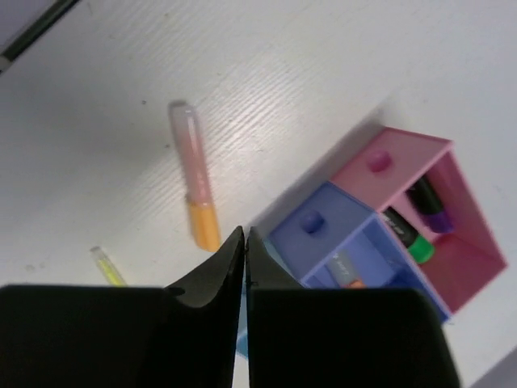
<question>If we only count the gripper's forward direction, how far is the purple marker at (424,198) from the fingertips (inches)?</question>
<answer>about 4 in</answer>
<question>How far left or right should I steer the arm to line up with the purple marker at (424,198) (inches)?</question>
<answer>6 in to the right</answer>
